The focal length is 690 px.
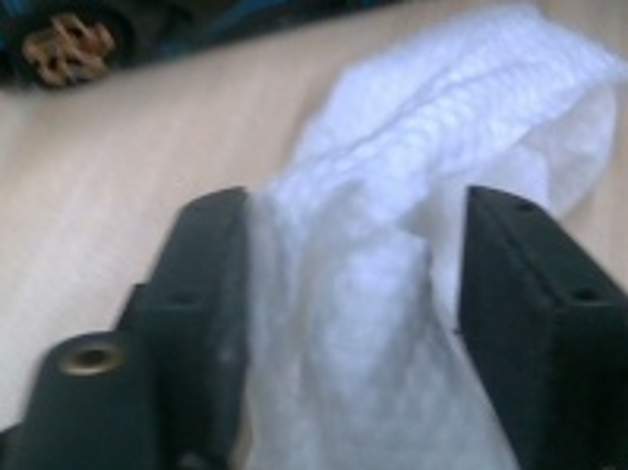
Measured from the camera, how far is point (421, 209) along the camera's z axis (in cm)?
10.1

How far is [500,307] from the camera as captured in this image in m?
0.08

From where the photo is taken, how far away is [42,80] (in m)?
0.13

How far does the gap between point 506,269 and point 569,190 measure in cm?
6.1

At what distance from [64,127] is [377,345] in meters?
0.08

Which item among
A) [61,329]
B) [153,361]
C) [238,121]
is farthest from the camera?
[238,121]

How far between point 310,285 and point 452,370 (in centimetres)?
2.1

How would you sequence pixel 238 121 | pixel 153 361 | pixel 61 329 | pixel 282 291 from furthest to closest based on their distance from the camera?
pixel 238 121, pixel 61 329, pixel 282 291, pixel 153 361

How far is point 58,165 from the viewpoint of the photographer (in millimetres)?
130

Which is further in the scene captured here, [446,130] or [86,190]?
[86,190]

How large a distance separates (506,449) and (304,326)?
0.03m

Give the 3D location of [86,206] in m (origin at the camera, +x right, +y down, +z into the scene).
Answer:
(-0.043, -0.005, 0.127)

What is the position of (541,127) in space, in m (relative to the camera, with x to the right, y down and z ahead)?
(0.040, -0.019, 0.122)

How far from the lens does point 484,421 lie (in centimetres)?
8.7

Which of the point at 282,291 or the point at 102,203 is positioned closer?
the point at 282,291

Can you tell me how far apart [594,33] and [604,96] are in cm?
4.5

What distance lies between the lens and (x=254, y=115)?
0.14 metres

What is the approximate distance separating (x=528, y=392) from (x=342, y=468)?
0.079 feet

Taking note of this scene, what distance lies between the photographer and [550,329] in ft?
0.23

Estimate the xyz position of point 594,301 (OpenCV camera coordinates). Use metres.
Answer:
(0.028, 0.007, 0.069)

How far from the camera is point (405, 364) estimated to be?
87 millimetres

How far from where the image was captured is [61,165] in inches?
5.13

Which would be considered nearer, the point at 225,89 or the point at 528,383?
the point at 528,383
